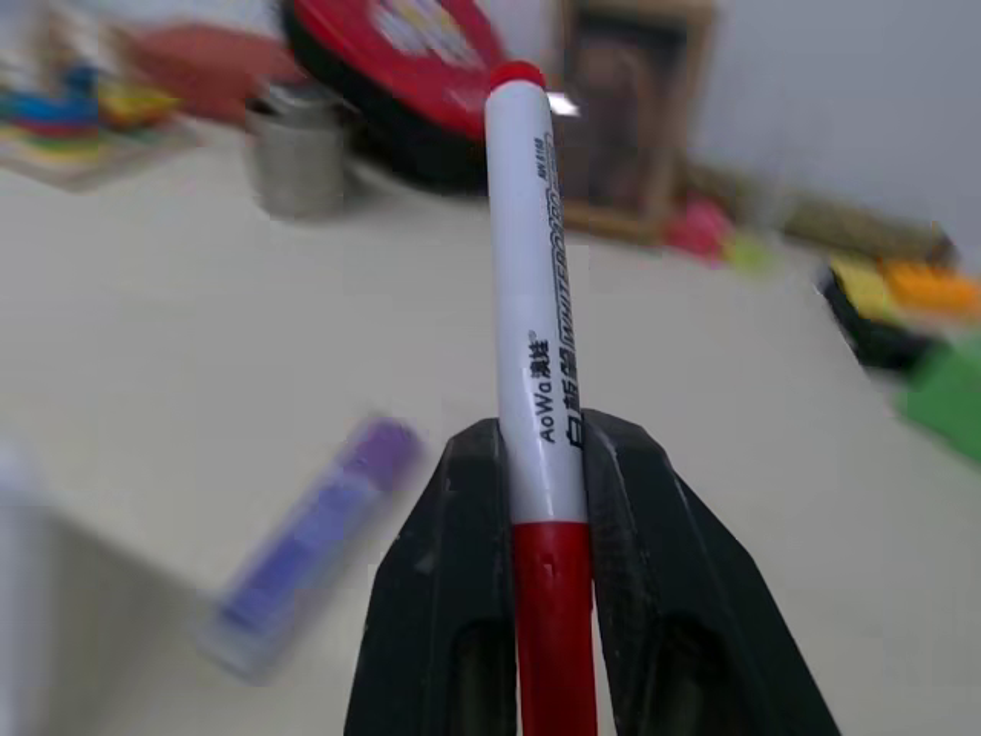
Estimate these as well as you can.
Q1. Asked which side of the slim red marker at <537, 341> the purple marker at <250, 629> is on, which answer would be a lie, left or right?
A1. Right

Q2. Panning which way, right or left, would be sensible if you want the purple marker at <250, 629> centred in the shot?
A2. Left

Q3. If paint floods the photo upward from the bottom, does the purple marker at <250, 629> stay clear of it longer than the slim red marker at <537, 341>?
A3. No

